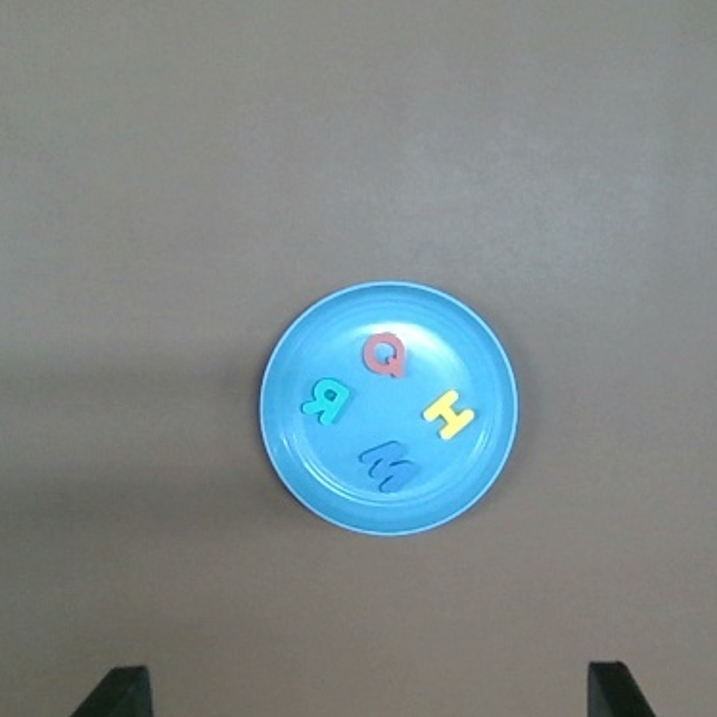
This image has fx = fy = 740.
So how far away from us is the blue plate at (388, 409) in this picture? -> 58.9 centimeters
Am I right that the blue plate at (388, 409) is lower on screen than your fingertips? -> no
